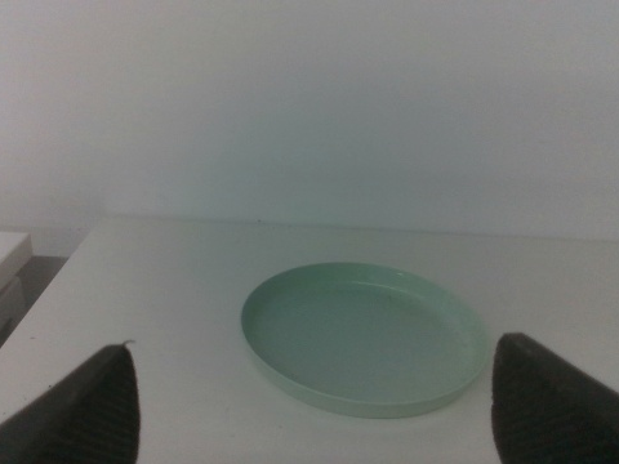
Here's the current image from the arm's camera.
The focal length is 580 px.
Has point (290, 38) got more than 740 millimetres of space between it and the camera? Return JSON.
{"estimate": false}

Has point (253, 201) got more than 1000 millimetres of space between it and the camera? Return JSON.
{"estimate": false}

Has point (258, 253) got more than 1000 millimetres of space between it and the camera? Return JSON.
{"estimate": false}

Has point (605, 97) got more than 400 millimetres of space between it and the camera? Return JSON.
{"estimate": true}

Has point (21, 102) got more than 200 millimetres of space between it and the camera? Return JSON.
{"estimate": true}

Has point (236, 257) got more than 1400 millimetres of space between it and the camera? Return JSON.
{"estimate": false}

